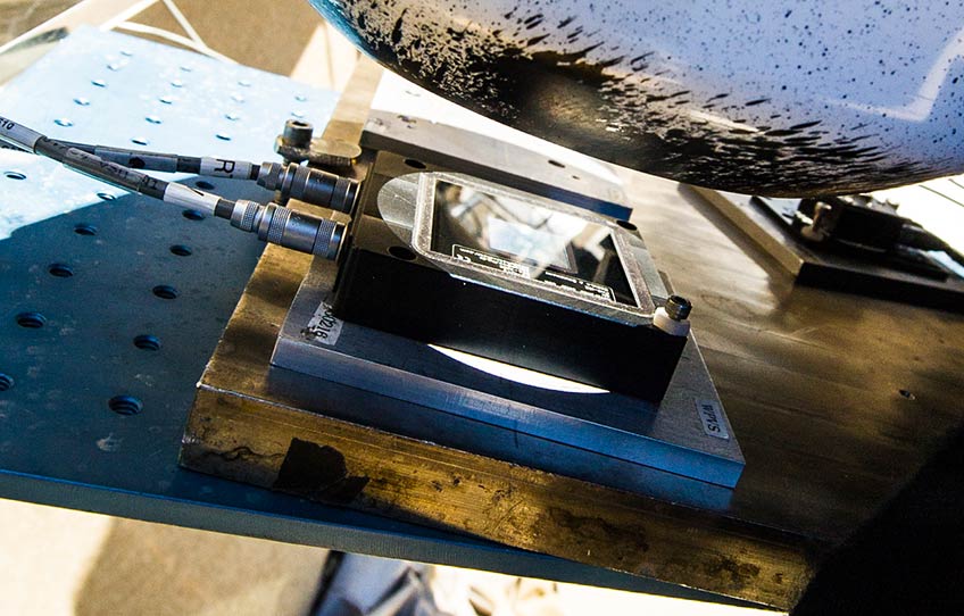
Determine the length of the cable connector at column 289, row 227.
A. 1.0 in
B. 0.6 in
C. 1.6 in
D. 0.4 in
C
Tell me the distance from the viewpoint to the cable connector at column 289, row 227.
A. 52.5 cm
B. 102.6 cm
A
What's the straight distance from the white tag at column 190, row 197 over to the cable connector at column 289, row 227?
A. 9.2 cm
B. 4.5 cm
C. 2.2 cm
B
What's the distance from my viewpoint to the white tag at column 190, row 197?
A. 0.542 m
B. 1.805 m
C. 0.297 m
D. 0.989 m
A
